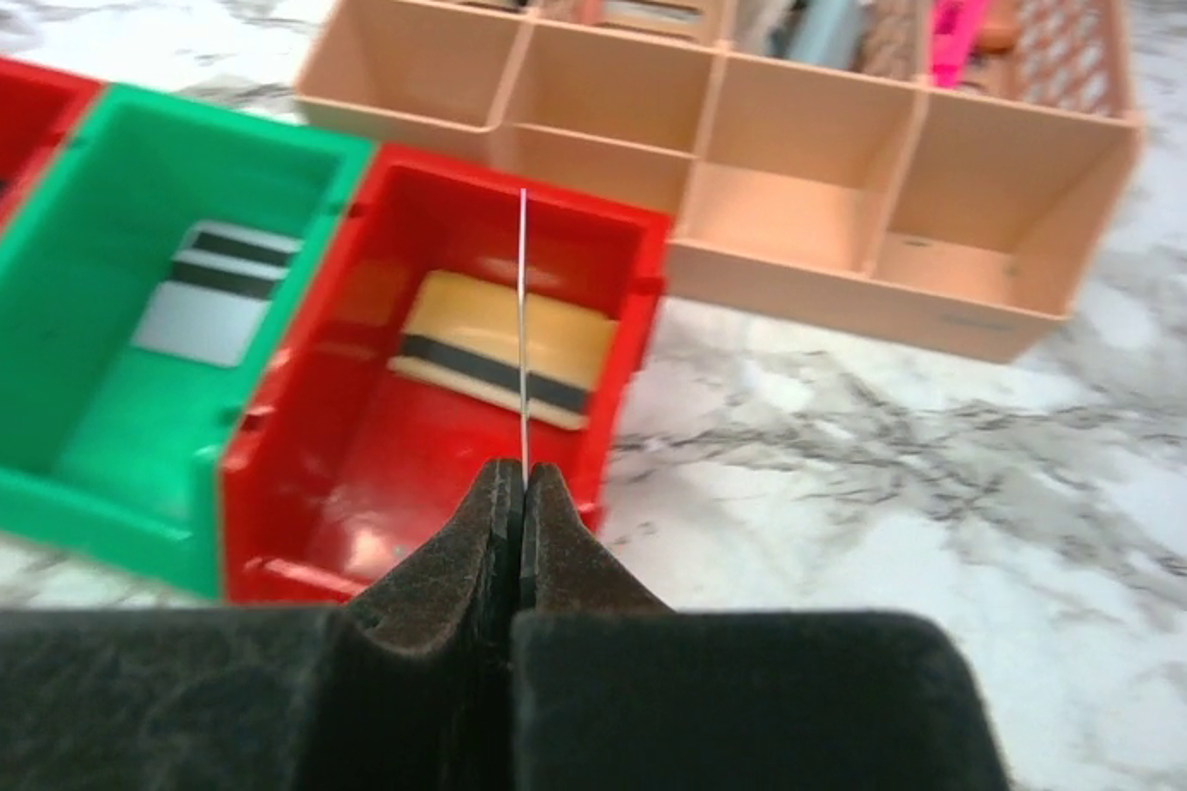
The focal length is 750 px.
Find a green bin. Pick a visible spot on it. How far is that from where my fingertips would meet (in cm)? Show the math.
Where the fingertips would meet: at (528, 479), depth ≈ 14.9 cm
Green bin: at (88, 363), depth ≈ 32.3 cm
Forward = object depth − fingertip depth = 32.3 − 14.9 = 17.4 cm
Right of the fingertips ≈ -19.9 cm
Down from the fingertips ≈ -2.8 cm
Distance = √(forward² + right² + down²) = √(17.4² + (-19.9)² + (-2.8)²) = 26.6 cm
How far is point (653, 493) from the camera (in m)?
0.315
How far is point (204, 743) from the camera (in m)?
0.030
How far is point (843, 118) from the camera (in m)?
0.310
